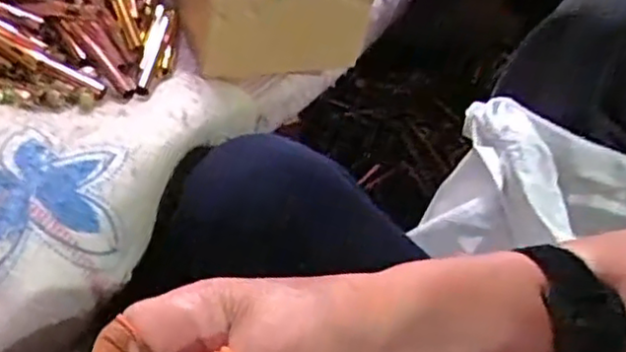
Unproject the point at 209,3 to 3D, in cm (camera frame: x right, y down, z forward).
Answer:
(-7.5, -12.3, 48.0)

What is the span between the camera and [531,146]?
1.628 feet

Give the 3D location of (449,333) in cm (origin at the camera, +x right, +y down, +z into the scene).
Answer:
(5.3, 6.4, 28.8)

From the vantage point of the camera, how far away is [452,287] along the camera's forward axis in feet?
0.971

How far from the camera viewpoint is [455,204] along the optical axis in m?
0.574

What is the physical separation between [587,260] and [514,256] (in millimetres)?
32

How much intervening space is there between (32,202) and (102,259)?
2.07 inches

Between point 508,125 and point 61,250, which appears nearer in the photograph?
point 61,250

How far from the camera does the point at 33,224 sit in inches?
14.27

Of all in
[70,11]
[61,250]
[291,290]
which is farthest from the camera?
[70,11]

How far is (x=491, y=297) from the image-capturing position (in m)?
0.300

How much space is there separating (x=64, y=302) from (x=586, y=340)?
0.255 m

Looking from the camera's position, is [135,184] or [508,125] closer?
[135,184]

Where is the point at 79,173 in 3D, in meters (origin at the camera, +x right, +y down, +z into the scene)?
(-0.144, -0.002, 0.399)

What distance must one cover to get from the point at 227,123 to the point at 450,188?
0.204 m

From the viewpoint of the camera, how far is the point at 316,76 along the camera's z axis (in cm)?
56.2

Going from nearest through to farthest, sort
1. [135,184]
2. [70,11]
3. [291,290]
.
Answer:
[291,290]
[135,184]
[70,11]

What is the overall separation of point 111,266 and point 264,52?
213 millimetres

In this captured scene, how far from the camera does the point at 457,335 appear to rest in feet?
0.950

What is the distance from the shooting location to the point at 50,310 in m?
0.354

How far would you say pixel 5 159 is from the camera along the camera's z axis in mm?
395

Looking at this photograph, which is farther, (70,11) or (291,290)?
(70,11)

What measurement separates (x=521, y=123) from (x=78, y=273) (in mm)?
325
